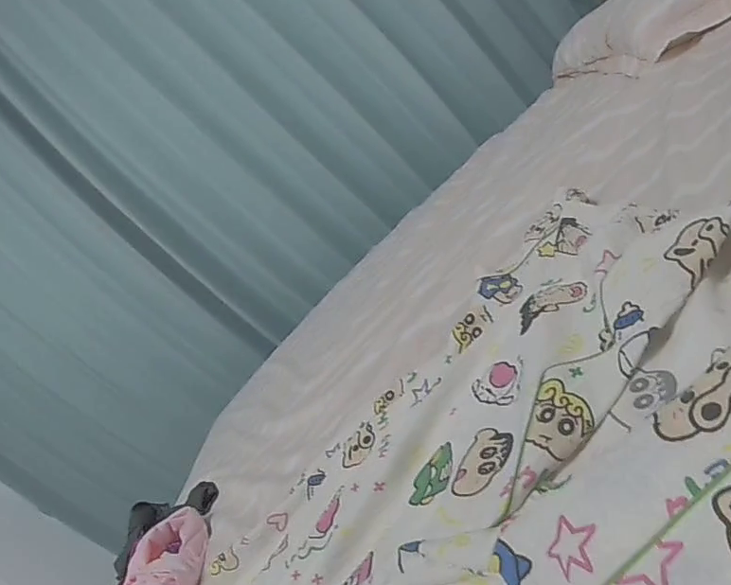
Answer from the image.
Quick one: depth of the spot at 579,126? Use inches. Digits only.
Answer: 27.3
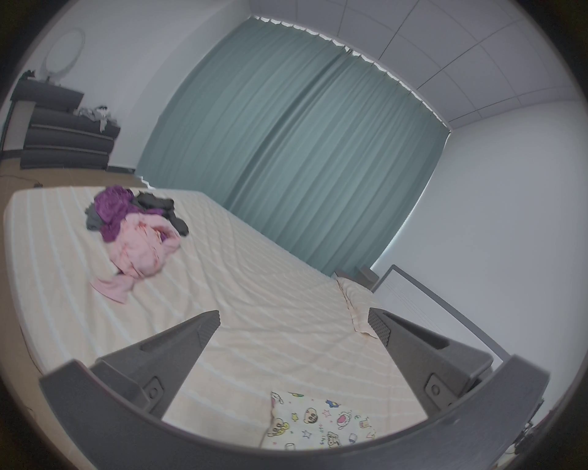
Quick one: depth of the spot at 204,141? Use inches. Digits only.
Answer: 57.6
